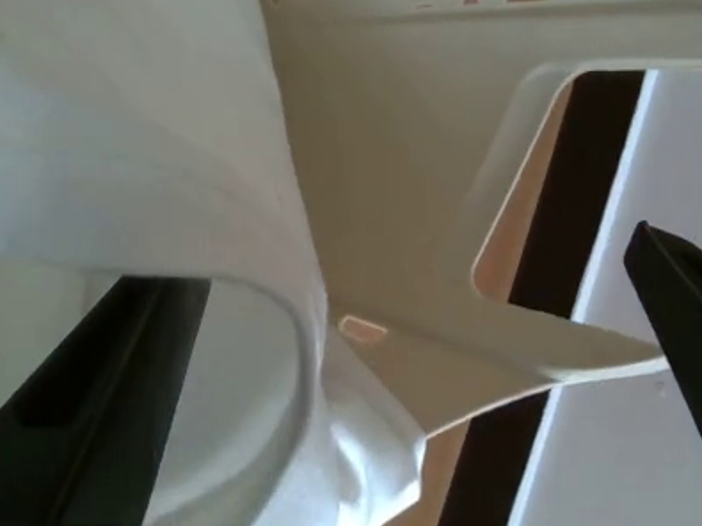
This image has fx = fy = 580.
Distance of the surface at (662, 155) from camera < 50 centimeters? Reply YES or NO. NO
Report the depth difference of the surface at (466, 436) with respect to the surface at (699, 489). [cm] ~21 centimeters
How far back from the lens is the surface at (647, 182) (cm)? ~64 centimeters
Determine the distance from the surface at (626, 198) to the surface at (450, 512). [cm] ~44 centimeters
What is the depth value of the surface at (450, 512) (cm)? ~73 centimeters
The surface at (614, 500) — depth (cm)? ~58 centimeters
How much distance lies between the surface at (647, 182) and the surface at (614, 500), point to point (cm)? ~35 centimeters
